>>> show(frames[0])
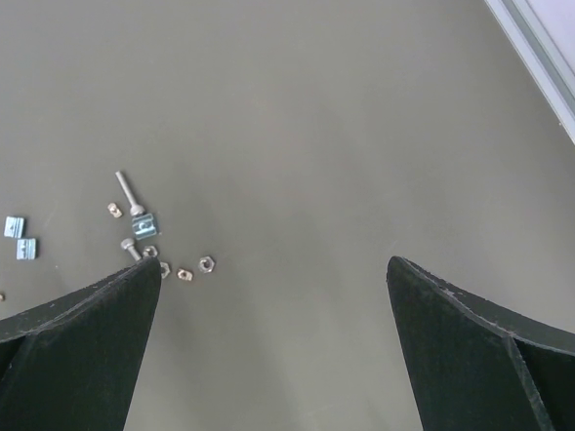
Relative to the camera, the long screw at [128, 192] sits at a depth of 35 cm.
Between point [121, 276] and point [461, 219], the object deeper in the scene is point [461, 219].
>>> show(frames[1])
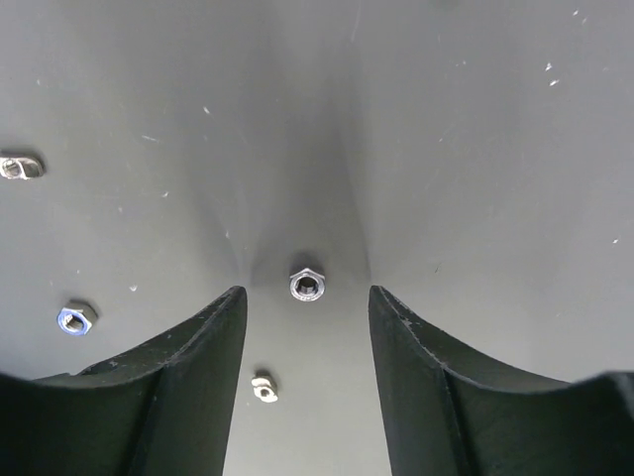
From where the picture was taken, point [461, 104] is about 12 cm away.
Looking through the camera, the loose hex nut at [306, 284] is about 16 cm away.
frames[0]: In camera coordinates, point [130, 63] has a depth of 37 cm.
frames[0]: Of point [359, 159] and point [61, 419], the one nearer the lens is point [61, 419].
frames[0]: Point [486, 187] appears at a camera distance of 31 cm.
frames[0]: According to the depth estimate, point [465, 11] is 32 cm from the camera.
